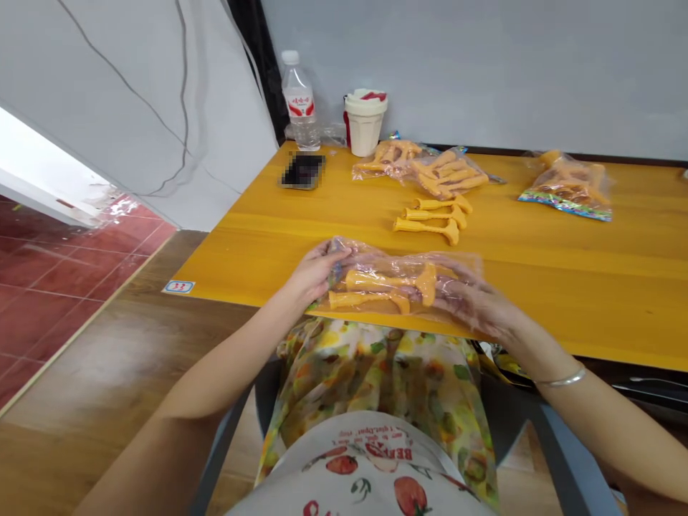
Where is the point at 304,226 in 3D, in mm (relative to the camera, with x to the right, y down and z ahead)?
(-75, -79, 433)

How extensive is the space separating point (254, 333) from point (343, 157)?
555mm

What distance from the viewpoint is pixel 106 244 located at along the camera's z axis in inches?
60.25

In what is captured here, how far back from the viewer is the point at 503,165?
21.70 inches

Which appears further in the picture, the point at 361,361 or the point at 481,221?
the point at 361,361

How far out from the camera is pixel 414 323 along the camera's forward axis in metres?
0.305

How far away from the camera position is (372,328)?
0.531m

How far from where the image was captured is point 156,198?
110.6 cm

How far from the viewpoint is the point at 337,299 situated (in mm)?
315

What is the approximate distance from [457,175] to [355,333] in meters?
0.498

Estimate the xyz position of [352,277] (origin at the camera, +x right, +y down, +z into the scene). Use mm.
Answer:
(12, 36, 312)

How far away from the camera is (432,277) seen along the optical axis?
0.282m

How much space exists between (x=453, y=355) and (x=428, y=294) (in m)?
0.307

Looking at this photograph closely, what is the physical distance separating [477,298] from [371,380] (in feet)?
0.995

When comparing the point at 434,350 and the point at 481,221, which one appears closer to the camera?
the point at 481,221

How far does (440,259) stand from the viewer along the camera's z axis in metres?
0.305

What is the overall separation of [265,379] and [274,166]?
0.616 meters

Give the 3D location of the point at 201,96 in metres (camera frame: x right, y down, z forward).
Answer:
(-0.354, -0.532, 0.572)

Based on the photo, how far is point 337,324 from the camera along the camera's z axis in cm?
51.4

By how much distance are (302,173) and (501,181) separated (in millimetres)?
510
